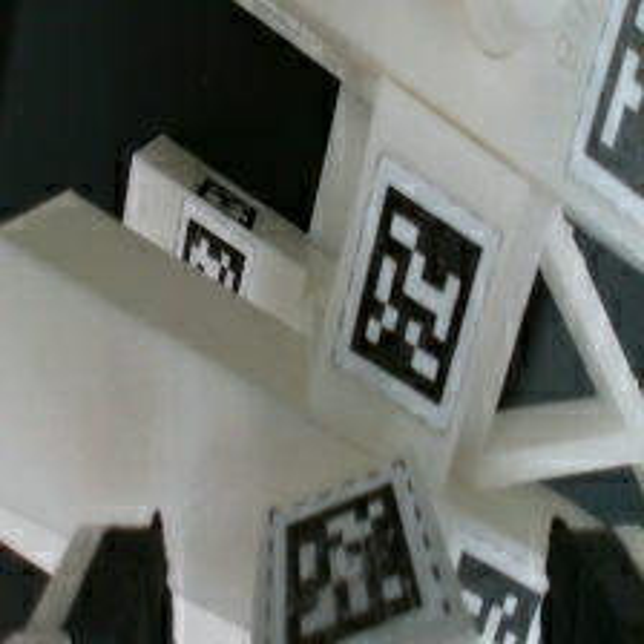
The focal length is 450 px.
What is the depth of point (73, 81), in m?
0.17
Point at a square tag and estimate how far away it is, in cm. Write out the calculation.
Position in the image: (424, 263)
Endpoints: (351, 277), (479, 312)
Apparent size = sqrt((479 - 351)^2 + (312 - 277)^2) = 133 px
Physical size ≈ 2.5 cm
Depth = focal length * physical size / apparent size = 450 * 2.5 / 133 = 8.5 cm
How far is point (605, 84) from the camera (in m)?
0.08
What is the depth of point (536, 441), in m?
0.10
